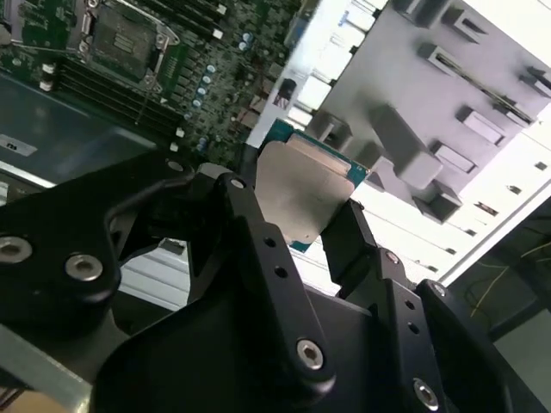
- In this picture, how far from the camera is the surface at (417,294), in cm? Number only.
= 11.0
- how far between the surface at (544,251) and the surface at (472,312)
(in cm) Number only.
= 46.1
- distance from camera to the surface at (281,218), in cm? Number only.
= 15.0
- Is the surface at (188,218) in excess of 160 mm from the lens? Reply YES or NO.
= NO
